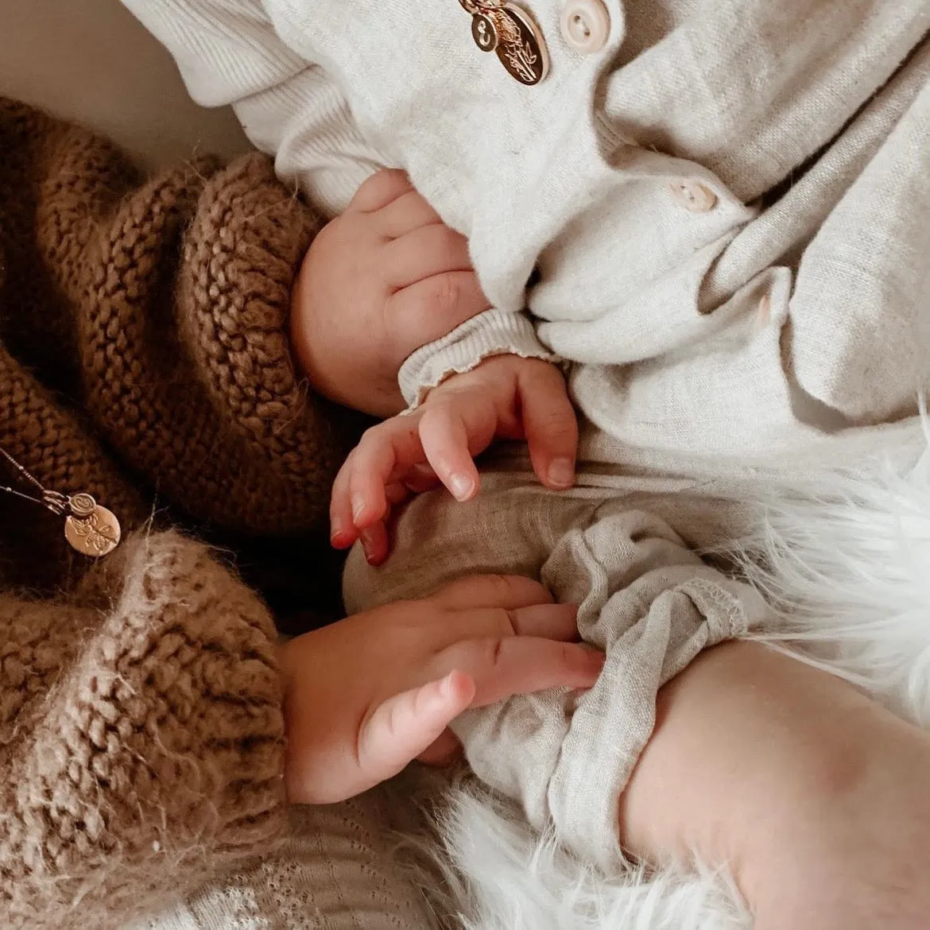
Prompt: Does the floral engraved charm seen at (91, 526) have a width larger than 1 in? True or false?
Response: False.

